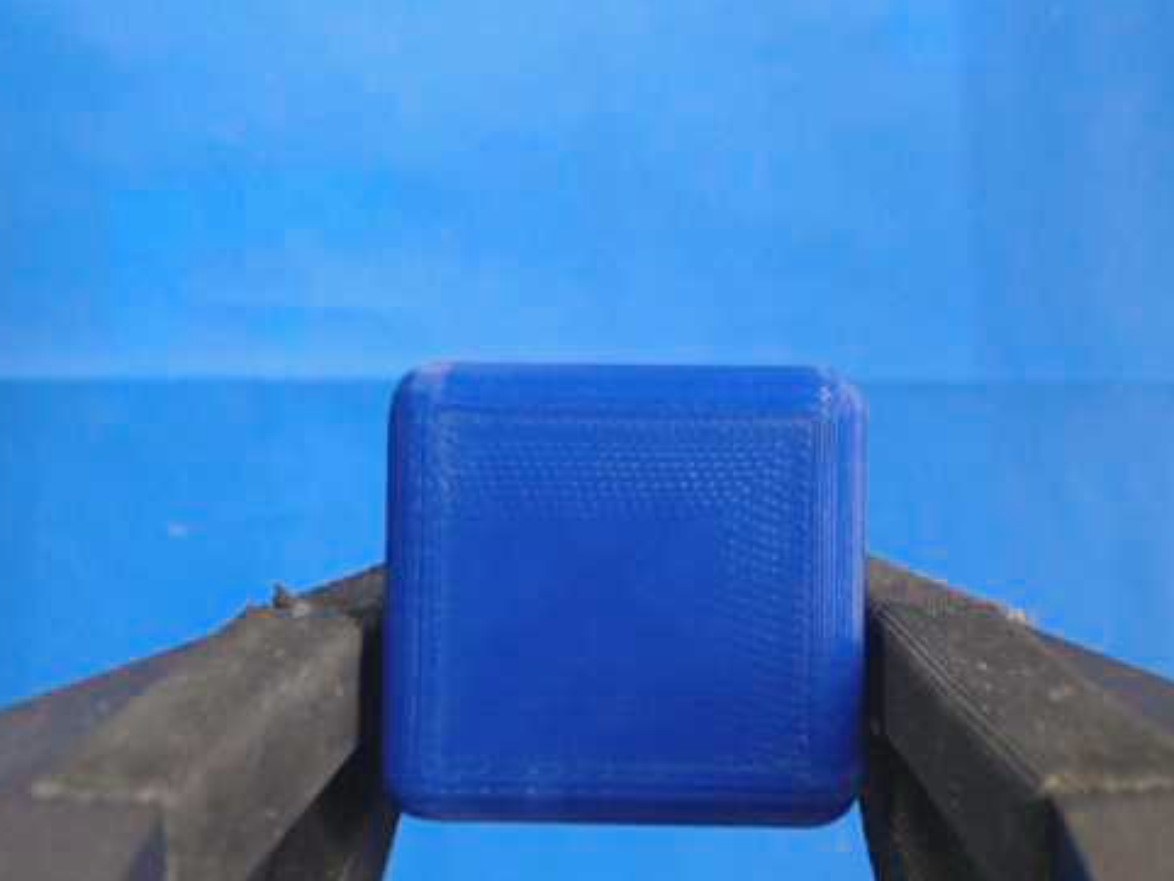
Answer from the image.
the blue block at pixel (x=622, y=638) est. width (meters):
0.042
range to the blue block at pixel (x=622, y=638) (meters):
0.136
